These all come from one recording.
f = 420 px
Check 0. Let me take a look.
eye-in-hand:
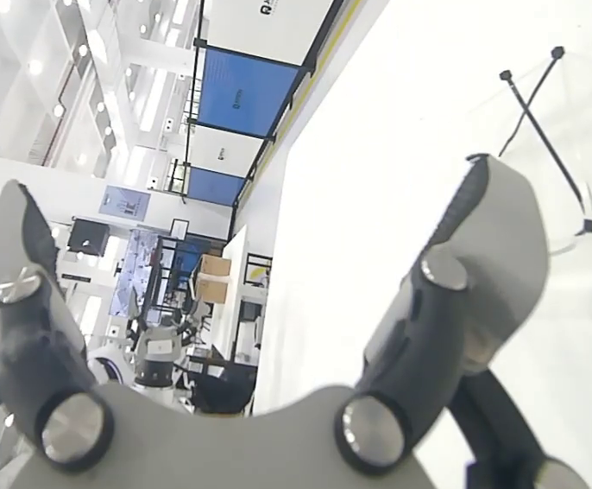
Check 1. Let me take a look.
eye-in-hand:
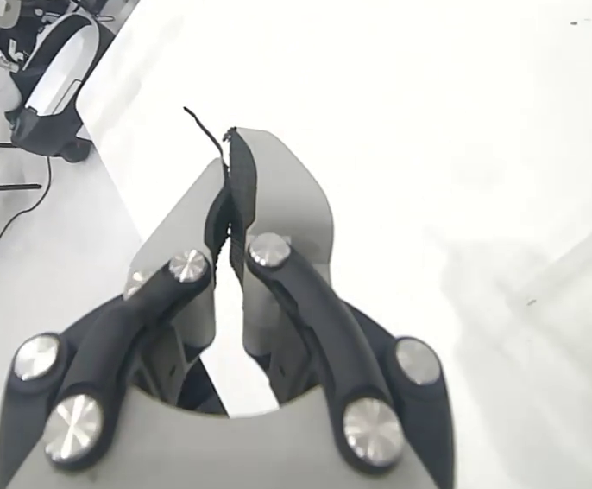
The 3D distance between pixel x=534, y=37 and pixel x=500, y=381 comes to 0.7 ft.
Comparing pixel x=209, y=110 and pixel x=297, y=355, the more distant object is pixel x=209, y=110.
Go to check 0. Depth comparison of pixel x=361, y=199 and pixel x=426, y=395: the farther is pixel x=361, y=199.
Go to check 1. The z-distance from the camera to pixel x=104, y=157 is 1.6 ft.
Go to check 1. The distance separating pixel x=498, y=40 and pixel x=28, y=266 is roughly 7.8 ft.
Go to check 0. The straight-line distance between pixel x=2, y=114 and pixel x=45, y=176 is 3.0 ft.
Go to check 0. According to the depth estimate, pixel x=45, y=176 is 14.5 ft from the camera.
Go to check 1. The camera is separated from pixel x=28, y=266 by 6.6 ft.
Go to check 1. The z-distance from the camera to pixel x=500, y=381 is 0.8 ft.
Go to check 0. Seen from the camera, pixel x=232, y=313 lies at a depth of 6.1 ft.
